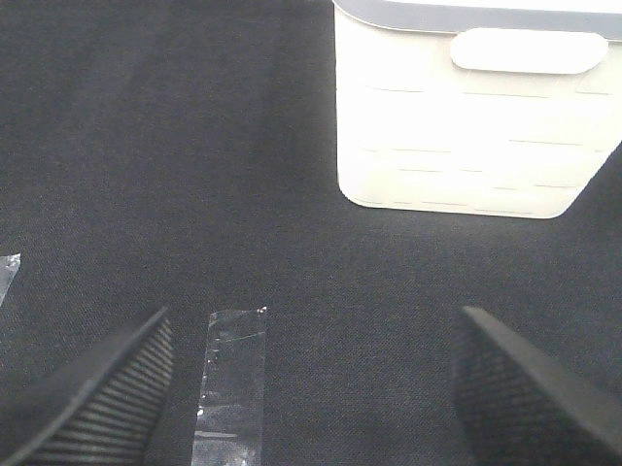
Query: Depth check: is the point at (569,447) in front of the point at (13,292) from the camera's point of view?
[1] Yes
[2] No
Result: [1]
Query: Depth check: is the point at (579,327) in front of the point at (118,149) from the camera's point of view?
[1] No
[2] Yes
Result: [2]
Query: Depth check: is the point at (9,158) in front of the point at (246,392) from the camera's point of view?
[1] No
[2] Yes
Result: [1]
Query: Guess how far the point at (265,394) is from the lens.
[1] 0.127 m
[2] 0.337 m
[3] 0.078 m
[4] 0.207 m
Result: [2]
Query: Can you measure the point at (13,292) to the point at (9,158)?
[1] 0.318 m
[2] 0.156 m
Result: [2]
